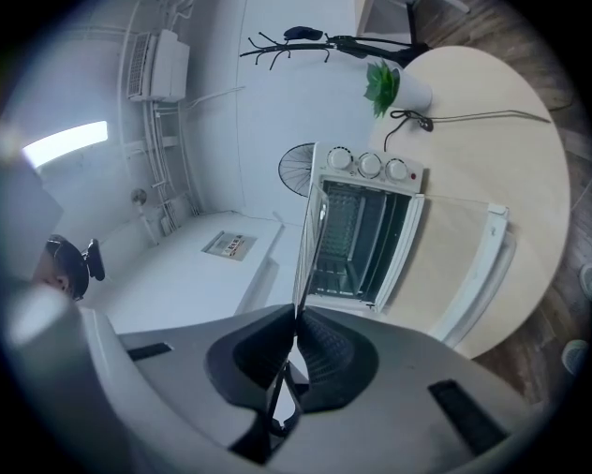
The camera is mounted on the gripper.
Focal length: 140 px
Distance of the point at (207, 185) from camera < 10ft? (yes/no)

Yes.

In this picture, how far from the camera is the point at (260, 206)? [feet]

7

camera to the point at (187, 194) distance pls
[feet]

6

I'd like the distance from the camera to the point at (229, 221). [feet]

7

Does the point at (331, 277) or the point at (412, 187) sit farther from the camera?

point at (331, 277)

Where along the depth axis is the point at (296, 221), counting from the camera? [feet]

7

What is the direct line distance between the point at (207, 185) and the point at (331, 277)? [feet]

8

